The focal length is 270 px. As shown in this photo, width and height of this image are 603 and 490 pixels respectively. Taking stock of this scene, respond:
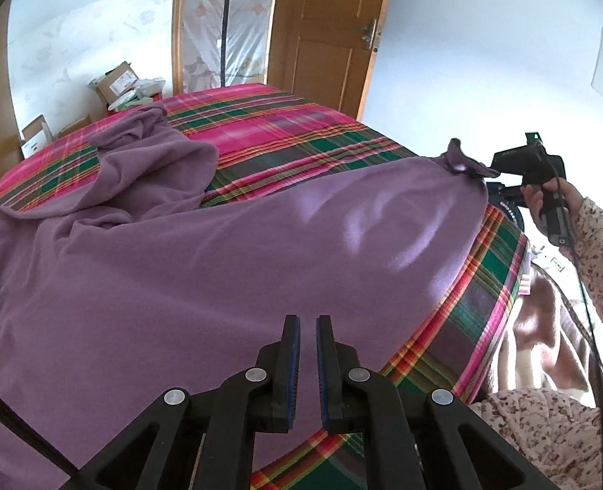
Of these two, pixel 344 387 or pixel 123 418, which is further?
pixel 123 418

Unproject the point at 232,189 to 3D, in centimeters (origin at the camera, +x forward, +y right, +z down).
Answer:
(28.0, -7.5, -6.1)

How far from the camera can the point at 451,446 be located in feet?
0.139

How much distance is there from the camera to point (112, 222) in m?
0.193

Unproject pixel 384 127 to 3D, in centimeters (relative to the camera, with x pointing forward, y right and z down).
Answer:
(152.4, 52.6, -75.9)

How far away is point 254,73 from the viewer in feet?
5.959

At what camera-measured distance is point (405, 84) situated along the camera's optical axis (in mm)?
1263

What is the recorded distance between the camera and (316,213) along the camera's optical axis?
0.247m

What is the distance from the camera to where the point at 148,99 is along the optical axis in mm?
965

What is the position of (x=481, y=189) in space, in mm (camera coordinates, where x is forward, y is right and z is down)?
(347, 286, -92)

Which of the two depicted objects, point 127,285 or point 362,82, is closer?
point 127,285

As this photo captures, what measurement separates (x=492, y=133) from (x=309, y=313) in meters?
1.442

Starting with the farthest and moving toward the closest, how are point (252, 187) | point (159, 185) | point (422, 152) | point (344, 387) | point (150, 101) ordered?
point (422, 152), point (150, 101), point (252, 187), point (159, 185), point (344, 387)

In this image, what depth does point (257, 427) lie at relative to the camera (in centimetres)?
6.4

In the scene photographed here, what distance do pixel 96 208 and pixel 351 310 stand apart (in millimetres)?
249

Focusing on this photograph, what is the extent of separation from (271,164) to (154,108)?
247mm

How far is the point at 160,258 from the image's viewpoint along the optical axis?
180 millimetres

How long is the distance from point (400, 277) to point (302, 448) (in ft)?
0.500

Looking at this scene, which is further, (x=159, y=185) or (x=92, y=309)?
(x=159, y=185)

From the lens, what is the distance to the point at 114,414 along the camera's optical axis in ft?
0.349

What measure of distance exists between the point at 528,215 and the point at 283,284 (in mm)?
1509

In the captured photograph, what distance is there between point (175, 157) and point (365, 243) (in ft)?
0.702

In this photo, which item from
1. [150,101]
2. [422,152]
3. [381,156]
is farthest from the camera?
[422,152]
